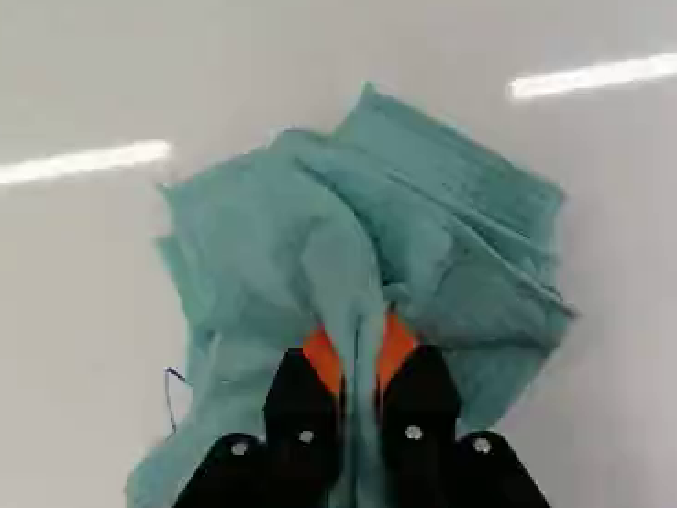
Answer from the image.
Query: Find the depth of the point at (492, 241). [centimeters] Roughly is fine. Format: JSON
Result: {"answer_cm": 19}
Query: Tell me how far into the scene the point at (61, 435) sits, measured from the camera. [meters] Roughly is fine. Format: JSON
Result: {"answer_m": 0.23}
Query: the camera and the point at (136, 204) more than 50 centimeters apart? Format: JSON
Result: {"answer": false}
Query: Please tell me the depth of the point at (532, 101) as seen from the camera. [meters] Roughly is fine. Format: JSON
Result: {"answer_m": 0.22}
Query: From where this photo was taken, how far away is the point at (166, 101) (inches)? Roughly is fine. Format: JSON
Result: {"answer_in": 10}
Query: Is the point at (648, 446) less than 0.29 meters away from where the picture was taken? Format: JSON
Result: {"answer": true}
